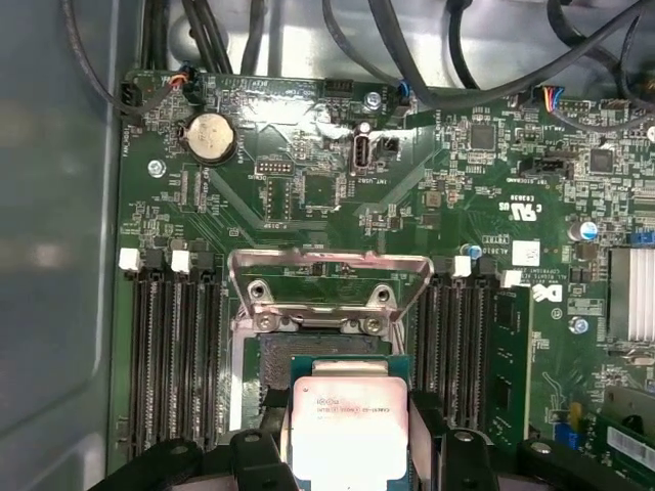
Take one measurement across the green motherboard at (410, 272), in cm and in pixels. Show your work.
Real size ≈ 21.9 cm
Endpoints: (119, 272), (609, 272)
Size in the image = 609 - 119 = 490 px
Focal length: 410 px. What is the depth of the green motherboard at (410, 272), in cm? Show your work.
Distance from the camera = focal length · real size / size in the image = 410 · 21.9 / 490 = 18.3 cm
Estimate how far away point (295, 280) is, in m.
0.182
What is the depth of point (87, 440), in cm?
16.4
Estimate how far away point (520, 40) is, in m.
0.203
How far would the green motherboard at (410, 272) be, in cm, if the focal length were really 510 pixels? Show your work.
Distance from the camera = focal length · real size / size in the image = 510 · 21.9 / 490 = 22.8 cm
